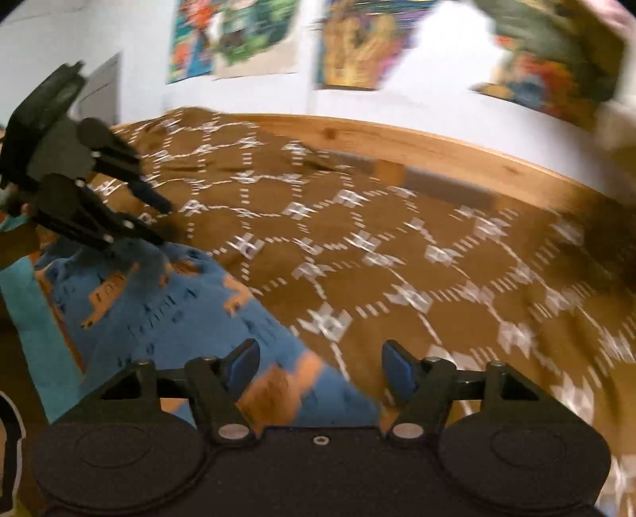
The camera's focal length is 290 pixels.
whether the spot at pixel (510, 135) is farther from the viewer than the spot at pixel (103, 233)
Yes.
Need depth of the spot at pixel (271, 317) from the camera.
Around 9.4 inches.
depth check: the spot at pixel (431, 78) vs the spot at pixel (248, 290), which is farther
The spot at pixel (431, 78) is more distant.
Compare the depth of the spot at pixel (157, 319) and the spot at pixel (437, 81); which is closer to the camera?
I'd say the spot at pixel (157, 319).
